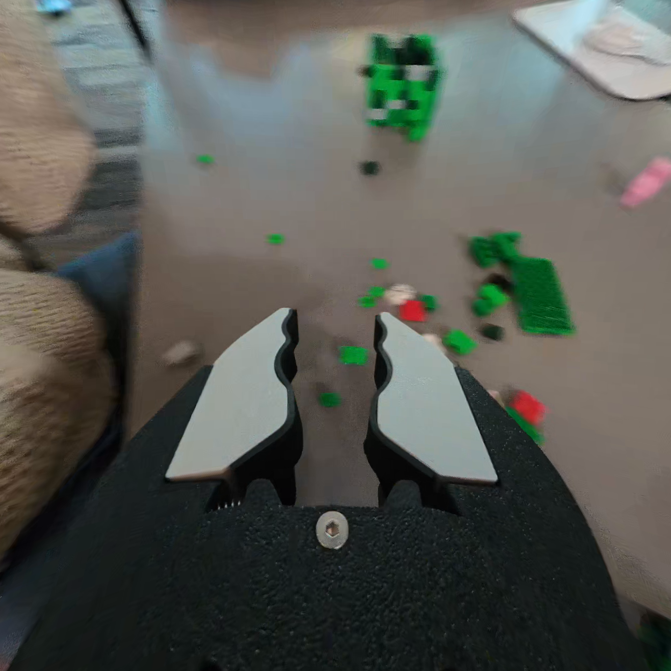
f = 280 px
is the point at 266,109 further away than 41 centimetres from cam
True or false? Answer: false
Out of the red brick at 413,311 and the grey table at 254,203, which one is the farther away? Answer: the grey table
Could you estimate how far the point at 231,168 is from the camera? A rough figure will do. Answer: about 27 centimetres
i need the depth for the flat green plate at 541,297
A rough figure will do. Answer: about 22 centimetres
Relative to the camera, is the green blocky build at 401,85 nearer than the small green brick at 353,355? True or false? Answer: false
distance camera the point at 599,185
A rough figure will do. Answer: about 27 centimetres
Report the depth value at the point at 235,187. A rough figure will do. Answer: about 26 centimetres
